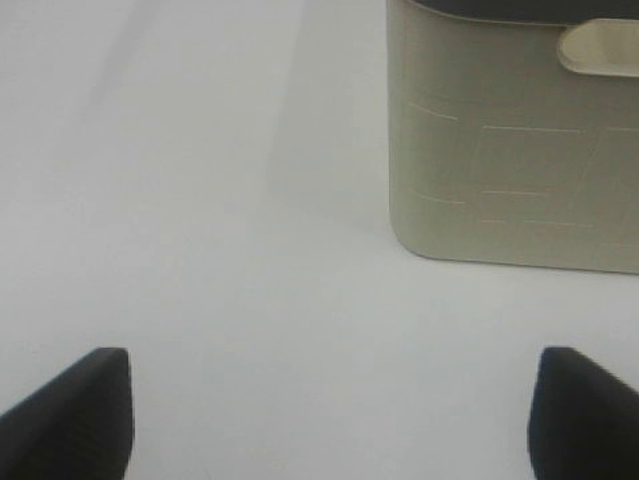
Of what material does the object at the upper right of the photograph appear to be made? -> It appears to be made of moulded plastic.
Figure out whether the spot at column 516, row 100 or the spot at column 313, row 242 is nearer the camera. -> the spot at column 516, row 100
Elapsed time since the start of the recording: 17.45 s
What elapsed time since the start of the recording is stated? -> The stated elapsed time is 17.45 s.
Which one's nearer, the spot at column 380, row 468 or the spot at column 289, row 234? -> the spot at column 380, row 468
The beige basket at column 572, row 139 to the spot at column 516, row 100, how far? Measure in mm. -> 39 millimeters
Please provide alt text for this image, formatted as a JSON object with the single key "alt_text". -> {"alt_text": "A beige-green container at the upper right of a pale surface, seen between two dark gripper fingers."}
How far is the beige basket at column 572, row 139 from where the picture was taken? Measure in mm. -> 321 millimeters
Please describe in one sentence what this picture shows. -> The picture shows part of a beige-green container with a dark upper area resting on a plain, pale surface, with two dark gripper fingers visible at the lower corners.
